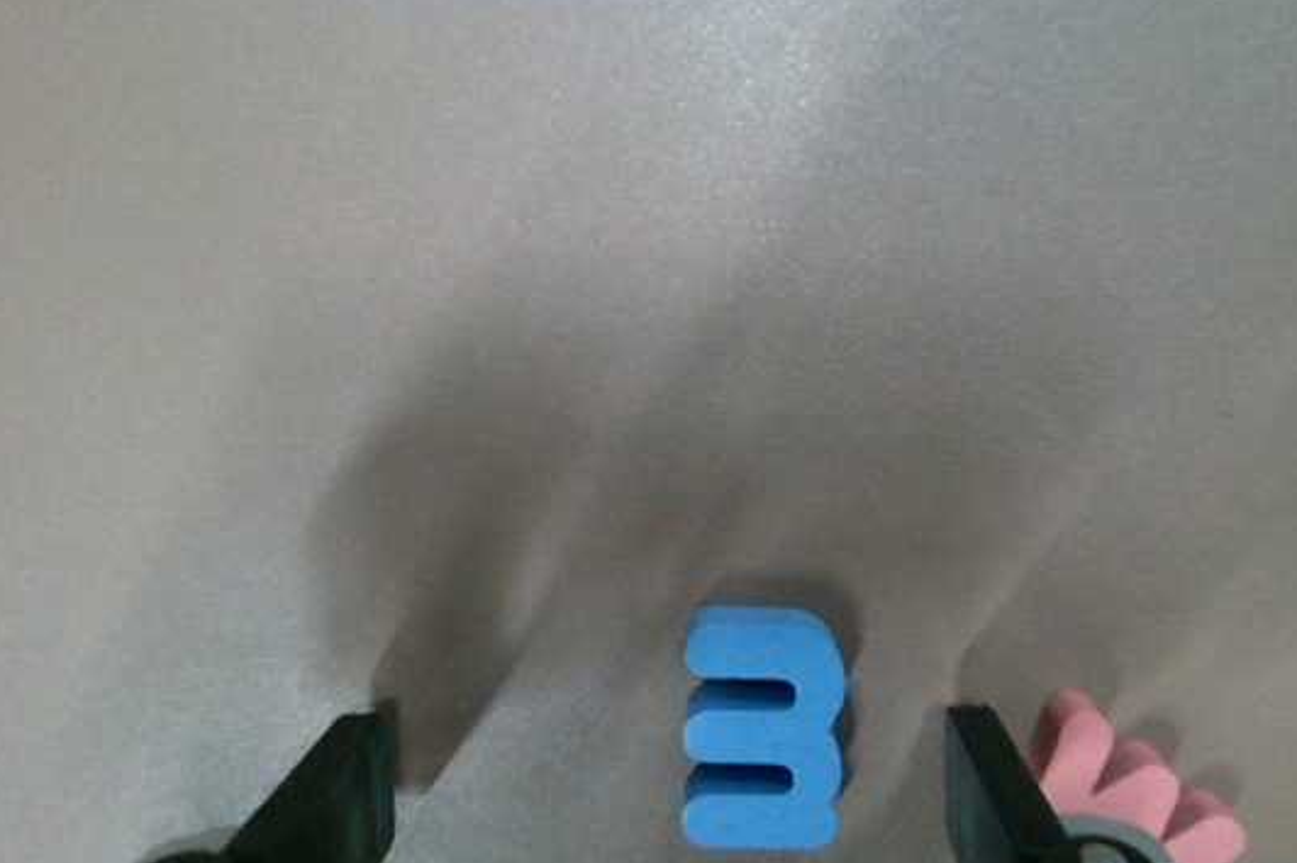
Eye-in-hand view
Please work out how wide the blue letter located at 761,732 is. The width of the blue letter located at 761,732 is 2.3 centimetres.
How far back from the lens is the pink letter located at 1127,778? Measured from the camera, the pink letter located at 1127,778 is 14.3 centimetres away.
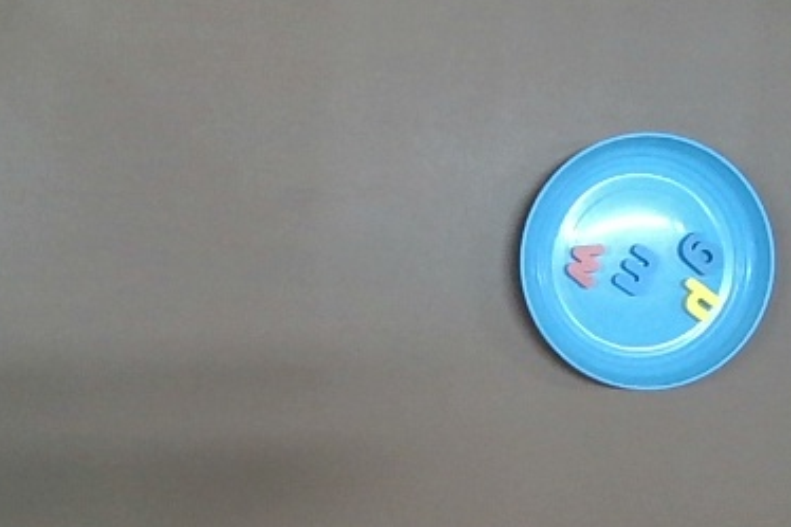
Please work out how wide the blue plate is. The width of the blue plate is 19.7 centimetres.
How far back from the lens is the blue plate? Measured from the camera, the blue plate is 62.8 centimetres away.
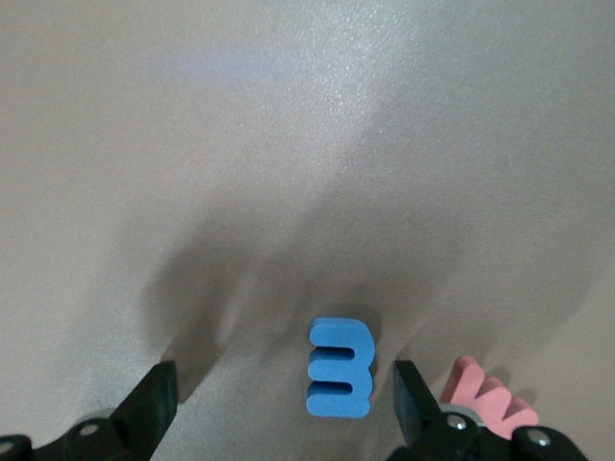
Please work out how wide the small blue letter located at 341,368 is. The width of the small blue letter located at 341,368 is 2.2 centimetres.
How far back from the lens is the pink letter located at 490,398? Measured from the camera, the pink letter located at 490,398 is 13.7 centimetres away.
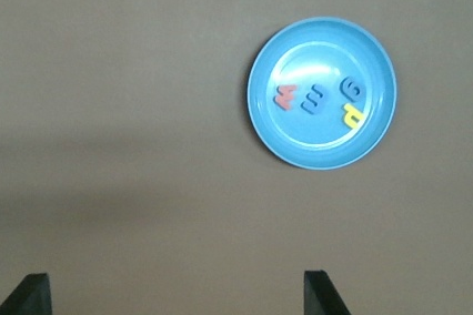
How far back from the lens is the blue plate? Measured from the camera, the blue plate is 56.7 centimetres away.
